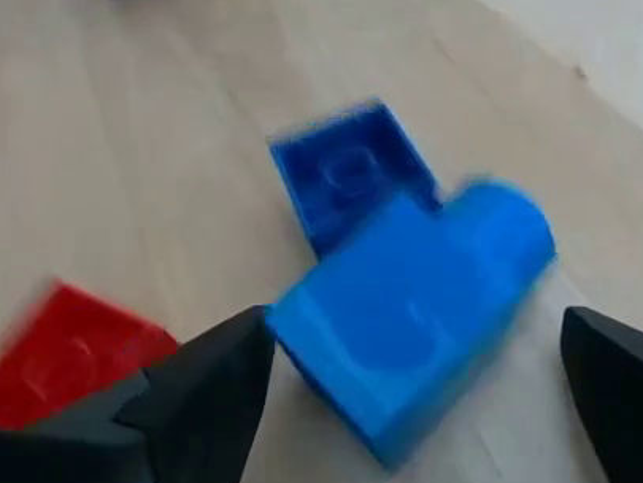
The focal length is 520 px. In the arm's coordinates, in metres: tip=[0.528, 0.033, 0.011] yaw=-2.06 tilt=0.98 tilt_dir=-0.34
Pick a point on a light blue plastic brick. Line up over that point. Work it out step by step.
Light blue plastic brick: at (405, 321)
Spot straight below the gripper: (418, 323)
Gap right in the image ~ 0.000 m
Gap up in the image ~ -0.008 m
Image right, in the arm's axes = (cos(yaw), sin(yaw)) = (cos(-2.06), sin(-2.06)) = (-0.470, -0.883)
Image up, in the arm's axes = (-sin(yaw), cos(yaw)) = (0.883, -0.470)
Move = gap right * image right + gap up * image up = 0.000 * (-0.470, -0.883) + (-0.008) * (0.883, -0.470) = (-0.007, 0.004) m
Goal = tip + move = (0.528, 0.033) + (-0.007, 0.004) = (0.521, 0.037) m
Distance to move = sqrt((-0.007)**2 + 0.004**2) = 0.008 m
Lined up to begin with (within 0.02 m)? 0.008 < 0.02, so yes
